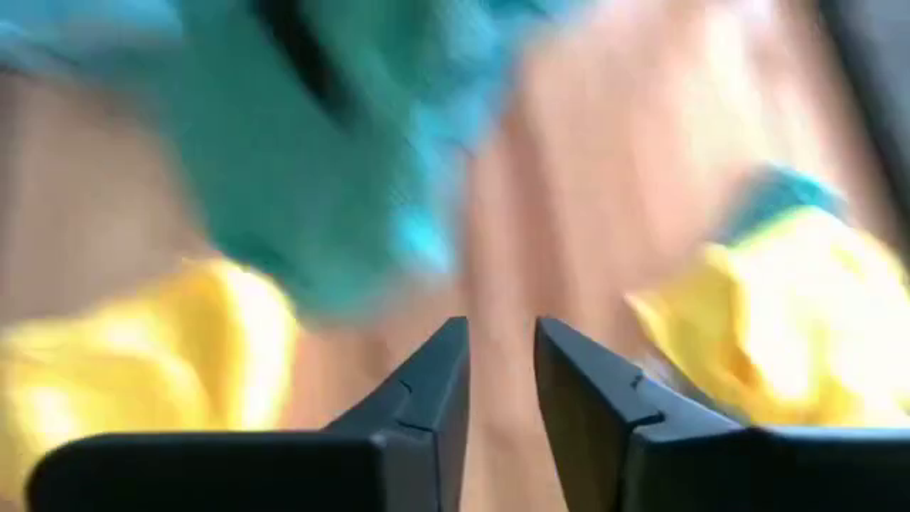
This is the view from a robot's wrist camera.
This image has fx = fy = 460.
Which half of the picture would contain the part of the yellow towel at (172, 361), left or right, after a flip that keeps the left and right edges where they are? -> left
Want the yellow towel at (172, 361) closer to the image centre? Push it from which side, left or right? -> left
